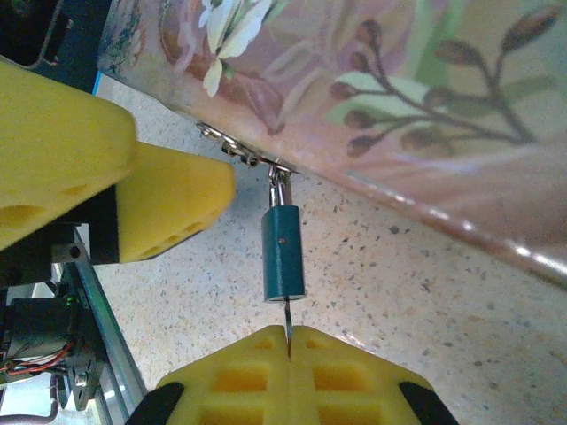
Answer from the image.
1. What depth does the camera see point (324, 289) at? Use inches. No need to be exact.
6 inches
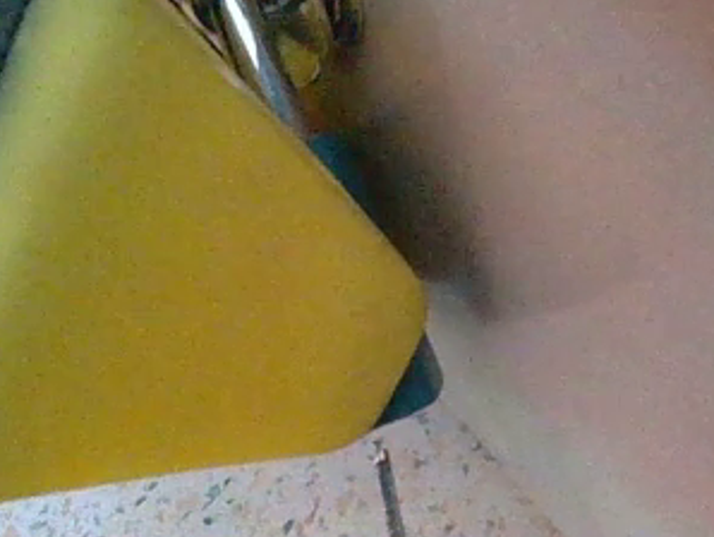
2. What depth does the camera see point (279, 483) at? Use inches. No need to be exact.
7 inches
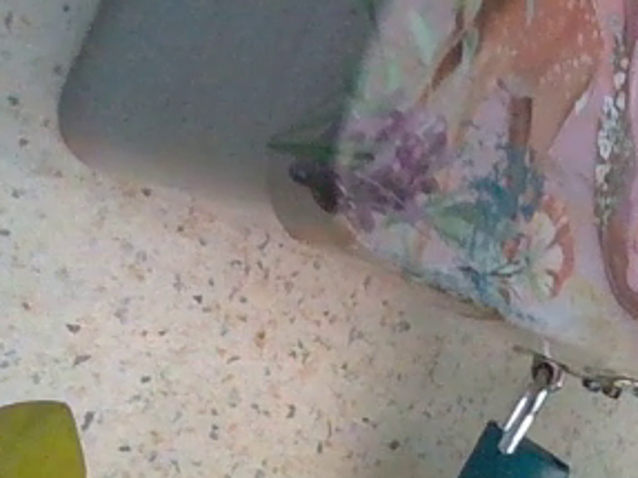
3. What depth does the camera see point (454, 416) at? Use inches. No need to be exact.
11 inches
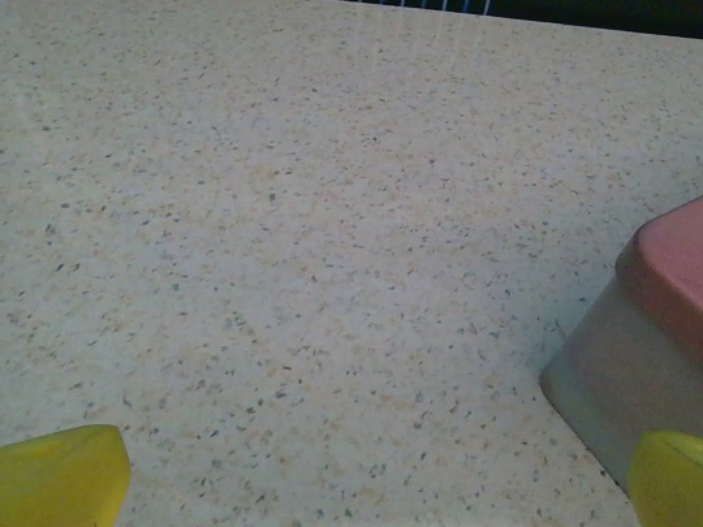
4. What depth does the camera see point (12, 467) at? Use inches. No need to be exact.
3 inches
